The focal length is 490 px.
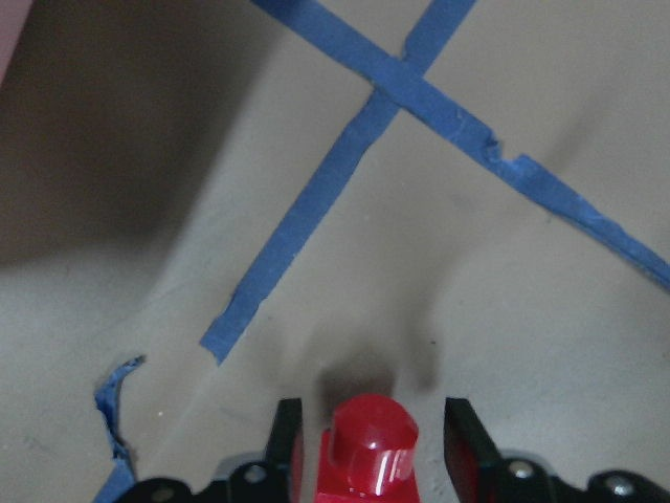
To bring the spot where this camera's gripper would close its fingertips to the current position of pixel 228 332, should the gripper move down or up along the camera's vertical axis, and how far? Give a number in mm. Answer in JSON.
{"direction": "up", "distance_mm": 31}

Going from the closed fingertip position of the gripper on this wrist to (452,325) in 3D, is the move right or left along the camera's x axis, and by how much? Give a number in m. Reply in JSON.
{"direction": "right", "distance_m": 0.026}

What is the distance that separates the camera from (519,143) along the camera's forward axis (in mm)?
144

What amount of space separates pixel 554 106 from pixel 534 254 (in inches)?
1.74

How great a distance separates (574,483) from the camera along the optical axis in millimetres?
172

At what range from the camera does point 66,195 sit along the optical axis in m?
0.15

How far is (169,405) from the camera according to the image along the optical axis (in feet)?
0.55

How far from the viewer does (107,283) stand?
0.16 m

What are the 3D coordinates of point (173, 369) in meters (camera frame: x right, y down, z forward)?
(-0.055, 0.040, 0.165)

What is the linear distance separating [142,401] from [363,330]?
3.17 inches

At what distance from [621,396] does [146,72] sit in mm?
183

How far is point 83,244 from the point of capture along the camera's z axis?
0.15 metres

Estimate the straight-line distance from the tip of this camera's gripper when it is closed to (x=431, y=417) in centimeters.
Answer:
2.2

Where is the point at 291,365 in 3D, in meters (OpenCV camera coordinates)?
(-0.015, 0.038, 0.163)

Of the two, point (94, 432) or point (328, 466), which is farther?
point (94, 432)

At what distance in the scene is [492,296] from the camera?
156mm

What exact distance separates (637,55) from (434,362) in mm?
109

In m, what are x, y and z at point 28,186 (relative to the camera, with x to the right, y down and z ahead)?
(-0.096, -0.020, 0.151)

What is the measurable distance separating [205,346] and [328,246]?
0.175ft

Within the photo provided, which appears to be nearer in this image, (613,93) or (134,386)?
(613,93)

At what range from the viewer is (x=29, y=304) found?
16.0cm

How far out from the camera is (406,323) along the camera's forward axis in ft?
0.52

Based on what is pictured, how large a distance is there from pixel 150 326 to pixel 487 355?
112 millimetres

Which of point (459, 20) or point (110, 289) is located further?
point (110, 289)

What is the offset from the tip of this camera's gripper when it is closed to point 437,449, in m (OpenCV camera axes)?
(0.023, 0.011, 0.010)
